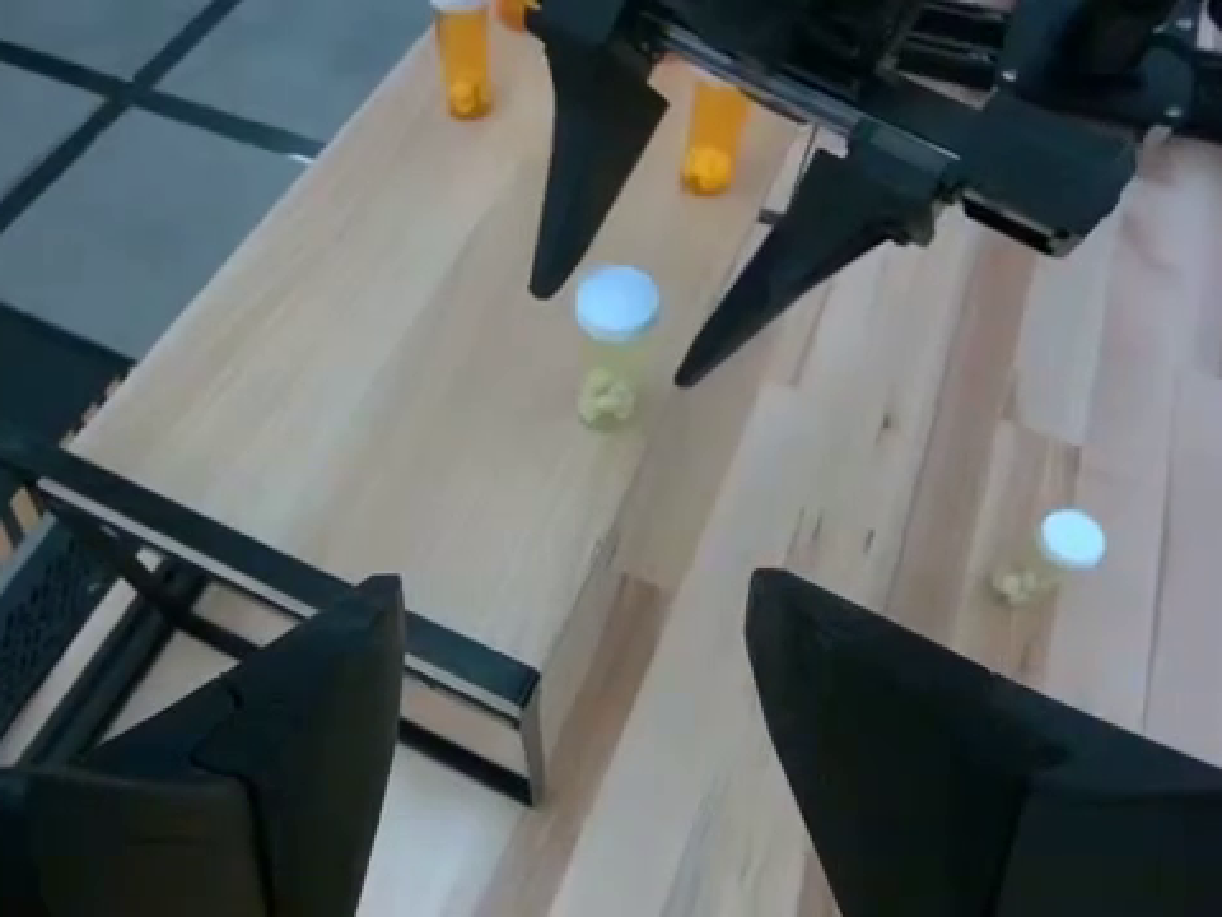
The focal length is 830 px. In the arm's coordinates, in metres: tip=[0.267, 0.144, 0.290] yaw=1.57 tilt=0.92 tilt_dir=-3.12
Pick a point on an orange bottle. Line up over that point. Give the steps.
Orange bottle: pixel (459, 42)
Where the gripper would land: (548, 881)
Gap right in the picture: about -0.031 m
Gap up in the picture: about 0.311 m
Picture right, in the arm's axes = (cos(yaw), sin(yaw)) = (cos(1.57), sin(1.57)) = (0.001, 1.000)
Picture up, in the arm's axes = (-sin(yaw), cos(yaw)) = (-1.000, 0.001)
Move = gap right * picture right + gap up * picture up = -0.031 * (0.001, 1.000) + 0.311 * (-1.000, 0.001) = (-0.311, -0.031) m
New position = tip + move = (0.267, 0.144) + (-0.311, -0.031) = (-0.044, 0.113) m
Length of the move = sqrt((-0.311)^2 + (-0.031)^2) = 0.313 m
Lined up before the move (within 0.02 m)? 0.313 >= 0.02, so no
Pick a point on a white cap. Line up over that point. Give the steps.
White cap: pixel (619, 296)
Where the gripper would land: (548, 881)
Gap right in the picture: about 0.024 m
Gap up in the picture: about 0.139 m
Picture right, in the arm's axes = (cos(yaw), sin(yaw)) = (cos(1.57), sin(1.57)) = (0.001, 1.000)
Picture up, in the arm's axes = (-sin(yaw), cos(yaw)) = (-1.000, 0.001)
Move = gap right * picture right + gap up * picture up = 0.024 * (0.001, 1.000) + 0.139 * (-1.000, 0.001) = (-0.139, 0.024) m
New position = tip + move = (0.267, 0.144) + (-0.139, 0.024) = (0.128, 0.168) m
Length of the move = sqrt((-0.139)^2 + 0.024^2) = 0.141 m
Lined up before the move (within 0.02 m)? 0.141 >= 0.02, so no
